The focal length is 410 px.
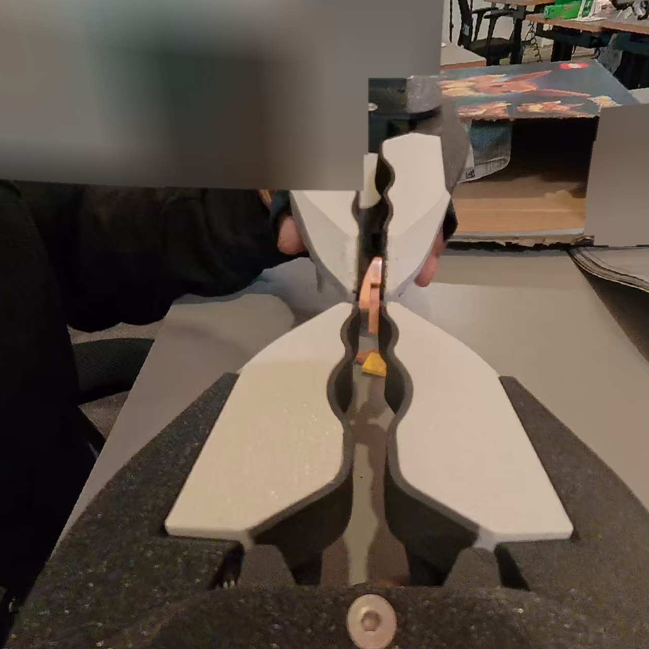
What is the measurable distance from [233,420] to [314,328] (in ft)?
0.123

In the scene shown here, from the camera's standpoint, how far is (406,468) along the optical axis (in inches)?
2.82

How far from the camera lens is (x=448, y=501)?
0.214ft

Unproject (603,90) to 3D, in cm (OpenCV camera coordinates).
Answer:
(27.5, -22.9, 38.5)

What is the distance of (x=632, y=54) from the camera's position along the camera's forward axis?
2463 mm

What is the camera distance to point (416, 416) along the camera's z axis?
0.082 metres

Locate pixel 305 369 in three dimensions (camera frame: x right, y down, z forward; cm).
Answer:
(-0.4, 1.1, 9.8)

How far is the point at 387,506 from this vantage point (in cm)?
7.8

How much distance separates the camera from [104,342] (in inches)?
19.14

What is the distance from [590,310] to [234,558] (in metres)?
0.274

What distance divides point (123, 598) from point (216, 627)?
0.016 m

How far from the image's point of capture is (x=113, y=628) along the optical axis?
54 millimetres

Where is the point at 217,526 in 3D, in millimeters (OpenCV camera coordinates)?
(-16, 31, 65)

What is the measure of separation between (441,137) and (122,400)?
1.416 feet

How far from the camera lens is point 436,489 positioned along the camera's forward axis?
0.067 m

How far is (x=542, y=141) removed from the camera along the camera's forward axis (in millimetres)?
489

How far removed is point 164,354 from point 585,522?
0.275 metres
